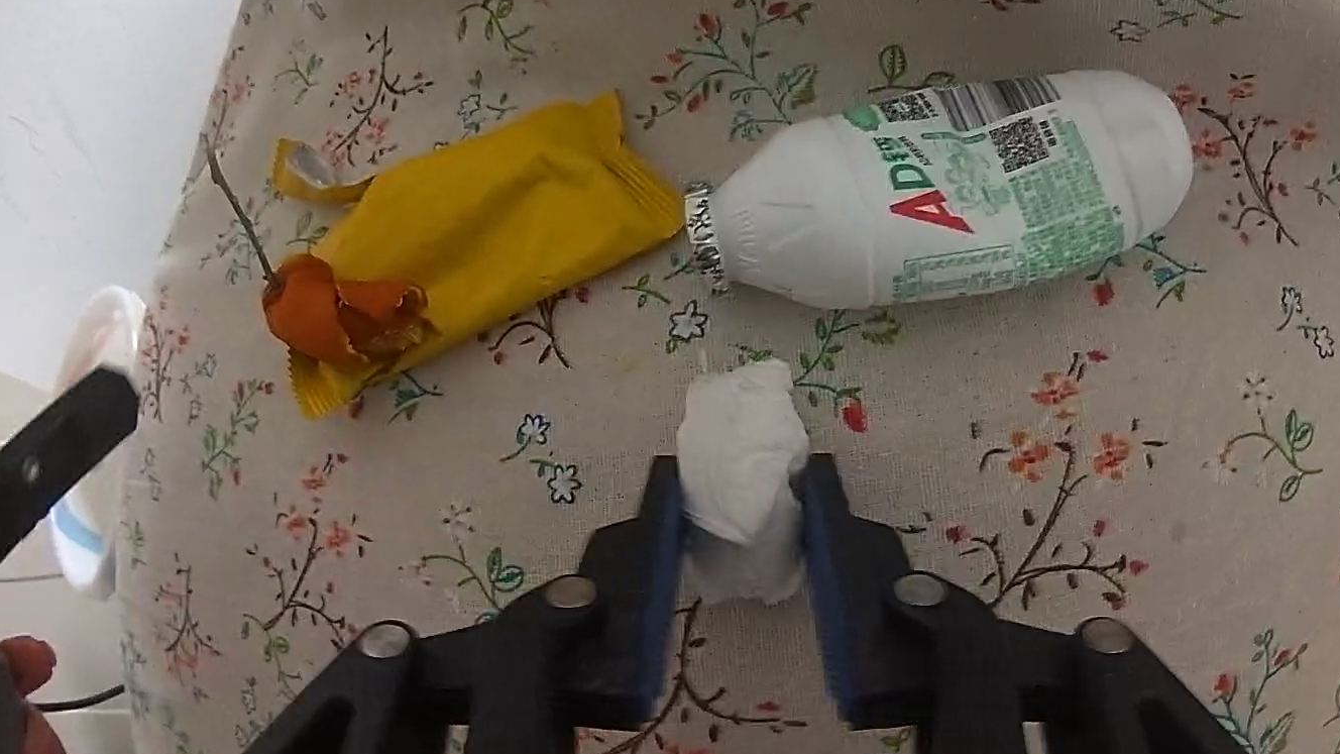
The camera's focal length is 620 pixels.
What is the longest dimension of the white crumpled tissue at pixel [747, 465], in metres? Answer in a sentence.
The object referred to as the white crumpled tissue at pixel [747, 465] is roughly 0.046m long.
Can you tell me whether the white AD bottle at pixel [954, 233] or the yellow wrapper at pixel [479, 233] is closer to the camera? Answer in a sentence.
Between the white AD bottle at pixel [954, 233] and the yellow wrapper at pixel [479, 233], the one that comes first in depth is the white AD bottle.
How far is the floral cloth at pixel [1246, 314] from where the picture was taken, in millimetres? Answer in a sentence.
The floral cloth at pixel [1246, 314] is at a depth of 121mm.
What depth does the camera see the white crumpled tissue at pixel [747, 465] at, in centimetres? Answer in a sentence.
The white crumpled tissue at pixel [747, 465] appears at a camera distance of 11.0cm.
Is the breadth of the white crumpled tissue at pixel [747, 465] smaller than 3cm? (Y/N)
Y
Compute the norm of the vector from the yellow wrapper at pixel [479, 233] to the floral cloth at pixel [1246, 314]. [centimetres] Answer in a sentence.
The Euclidean distance from the yellow wrapper at pixel [479, 233] to the floral cloth at pixel [1246, 314] measures 19.9cm.
